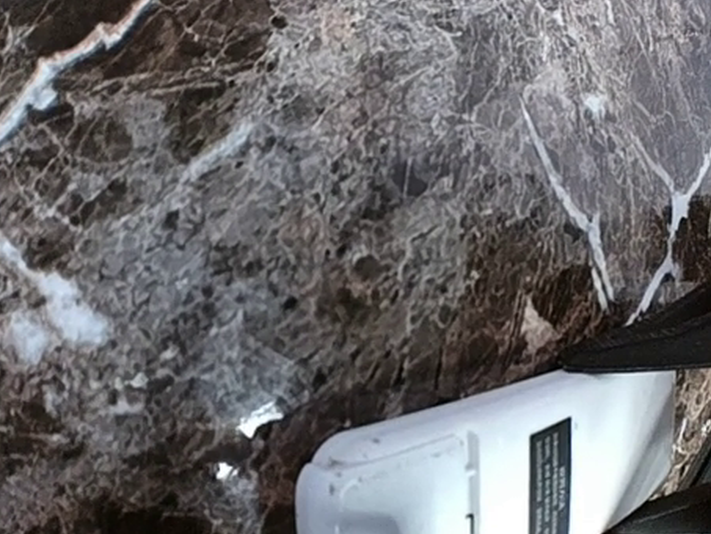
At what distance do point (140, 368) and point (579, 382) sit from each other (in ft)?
0.346

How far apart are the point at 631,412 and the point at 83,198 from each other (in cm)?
14.9

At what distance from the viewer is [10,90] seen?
79 millimetres

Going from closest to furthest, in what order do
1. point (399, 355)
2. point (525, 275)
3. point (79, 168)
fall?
point (79, 168)
point (399, 355)
point (525, 275)

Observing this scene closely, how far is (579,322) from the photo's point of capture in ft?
0.507

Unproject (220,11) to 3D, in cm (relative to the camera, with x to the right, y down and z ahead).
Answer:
(-2.7, -5.2, 9.9)

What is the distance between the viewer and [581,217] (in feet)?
0.511

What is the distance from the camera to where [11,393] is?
79 mm

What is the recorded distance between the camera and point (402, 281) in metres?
0.121

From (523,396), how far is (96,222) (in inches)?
3.92

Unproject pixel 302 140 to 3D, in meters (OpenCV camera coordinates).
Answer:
(-0.011, -0.026, 0.109)

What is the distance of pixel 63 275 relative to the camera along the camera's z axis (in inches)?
3.33

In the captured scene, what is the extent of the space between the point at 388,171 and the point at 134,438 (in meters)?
0.077

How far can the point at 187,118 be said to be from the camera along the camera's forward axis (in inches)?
3.80

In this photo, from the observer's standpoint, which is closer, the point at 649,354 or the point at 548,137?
the point at 649,354

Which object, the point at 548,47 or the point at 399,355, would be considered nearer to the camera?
the point at 399,355

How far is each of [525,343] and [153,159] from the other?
0.105m

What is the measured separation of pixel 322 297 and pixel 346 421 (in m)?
0.028

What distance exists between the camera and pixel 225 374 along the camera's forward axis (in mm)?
100

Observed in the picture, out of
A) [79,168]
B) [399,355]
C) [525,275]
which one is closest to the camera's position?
[79,168]

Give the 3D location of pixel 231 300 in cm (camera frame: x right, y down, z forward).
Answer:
(-2.4, 0.6, 10.1)

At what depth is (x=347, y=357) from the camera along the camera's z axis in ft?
0.372

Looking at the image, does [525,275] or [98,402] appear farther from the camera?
[525,275]
